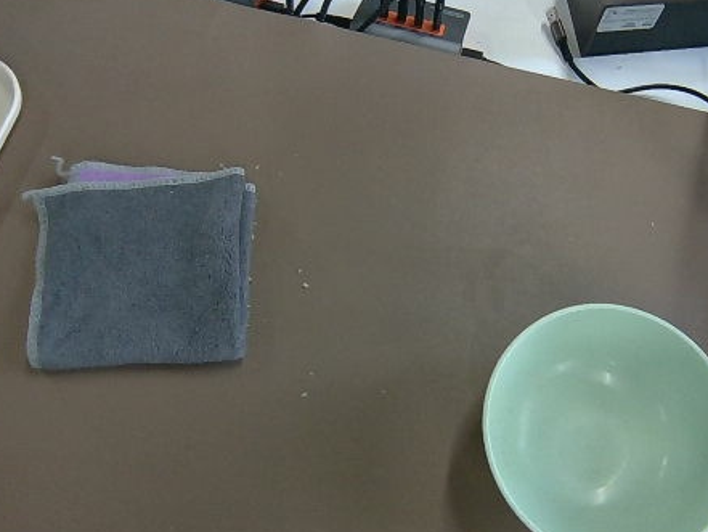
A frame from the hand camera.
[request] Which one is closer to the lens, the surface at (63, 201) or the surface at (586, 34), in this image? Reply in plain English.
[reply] The surface at (63, 201) is nearer the lens.
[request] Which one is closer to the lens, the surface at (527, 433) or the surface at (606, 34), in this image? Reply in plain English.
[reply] The surface at (527, 433) is nearer the lens.
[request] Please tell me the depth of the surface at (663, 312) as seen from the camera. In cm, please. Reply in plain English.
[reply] Close to 45.0 cm.
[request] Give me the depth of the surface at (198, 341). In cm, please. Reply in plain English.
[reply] Approximately 43.7 cm.
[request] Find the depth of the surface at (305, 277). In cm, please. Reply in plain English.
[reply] 46.4 cm, roughly.
